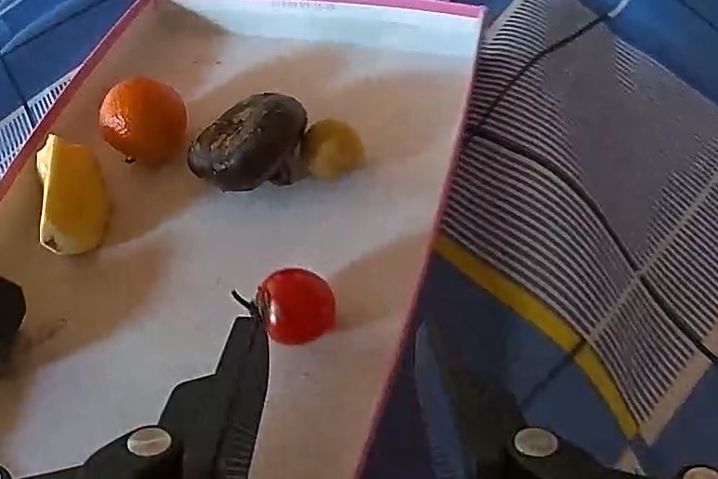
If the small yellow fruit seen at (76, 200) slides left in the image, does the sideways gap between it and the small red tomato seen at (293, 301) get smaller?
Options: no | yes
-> no
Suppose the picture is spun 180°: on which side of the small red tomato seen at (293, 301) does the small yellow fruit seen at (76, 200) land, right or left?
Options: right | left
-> right
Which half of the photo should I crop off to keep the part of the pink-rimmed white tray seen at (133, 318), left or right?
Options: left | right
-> right
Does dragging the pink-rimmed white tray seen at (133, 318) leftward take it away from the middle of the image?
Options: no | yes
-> yes
